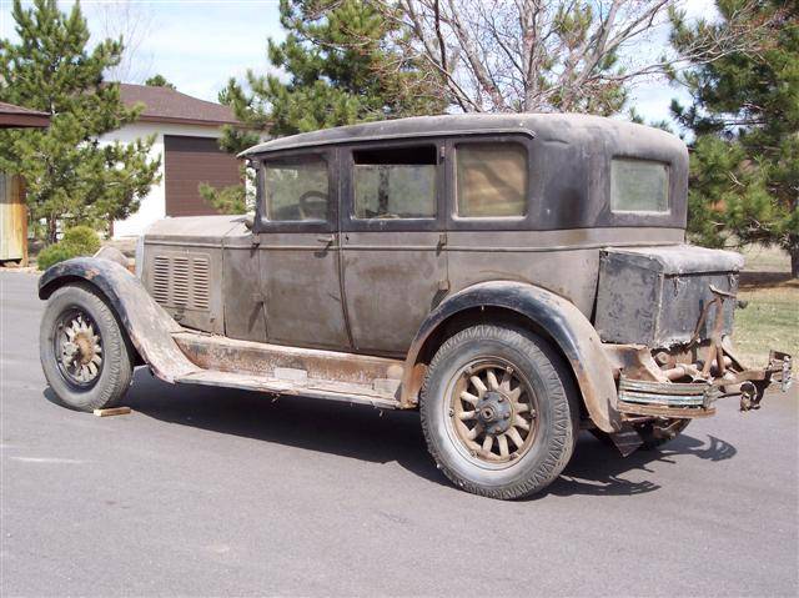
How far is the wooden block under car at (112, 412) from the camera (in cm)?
641.4
